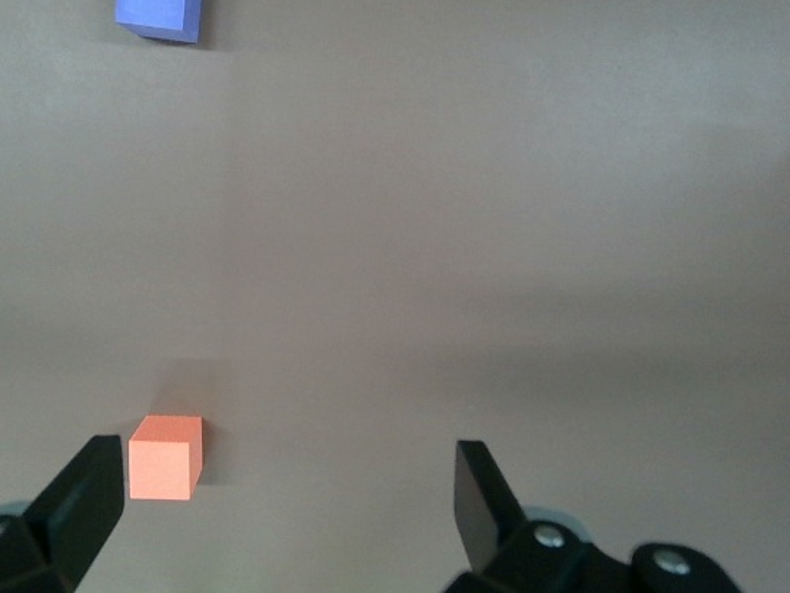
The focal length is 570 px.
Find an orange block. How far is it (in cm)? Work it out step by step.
Location: (167, 453)
Edges: (164, 498), (167, 416)
Apparent span = √((167 - 164)² + (498 - 416)²) = 82 px
Physical span ≈ 8.1 cm
Depth = focal length × physical span / apparent span = 570 × 8.1 / 82 = 56.3 cm
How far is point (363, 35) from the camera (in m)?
0.550
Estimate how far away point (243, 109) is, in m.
0.560
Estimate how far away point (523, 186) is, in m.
0.578
